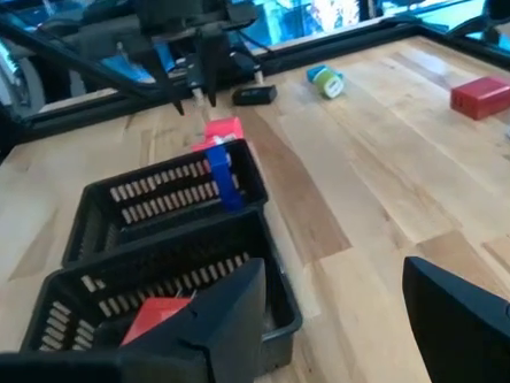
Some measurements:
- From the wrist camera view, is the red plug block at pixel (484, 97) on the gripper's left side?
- no
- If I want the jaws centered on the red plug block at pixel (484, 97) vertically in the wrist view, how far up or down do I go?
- 1.0 in up
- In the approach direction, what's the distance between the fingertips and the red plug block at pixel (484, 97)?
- about 12.8 in
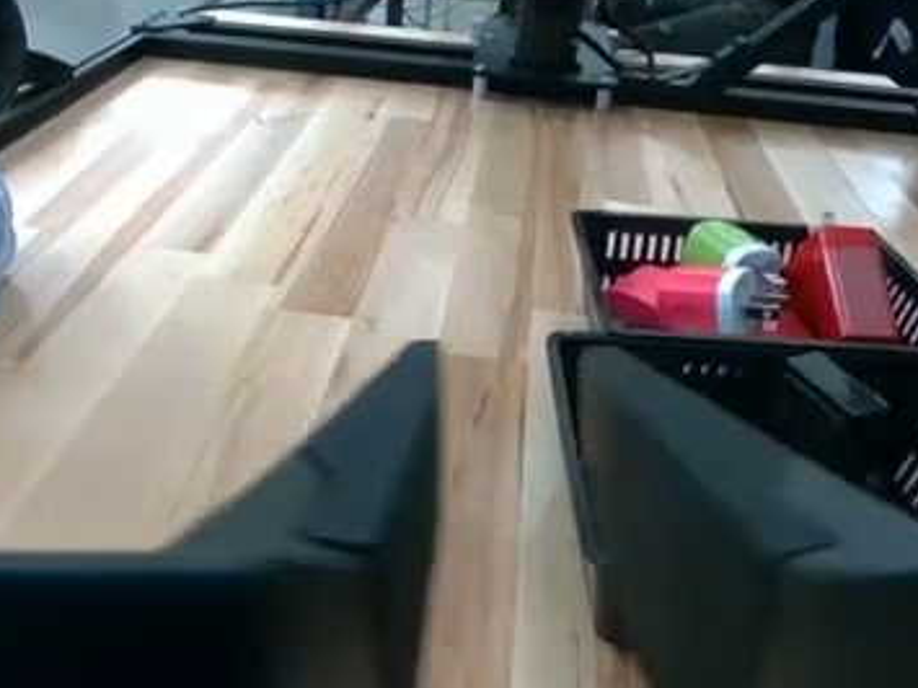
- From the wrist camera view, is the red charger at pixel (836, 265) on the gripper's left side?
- no
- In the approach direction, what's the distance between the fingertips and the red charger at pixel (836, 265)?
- about 10.3 in
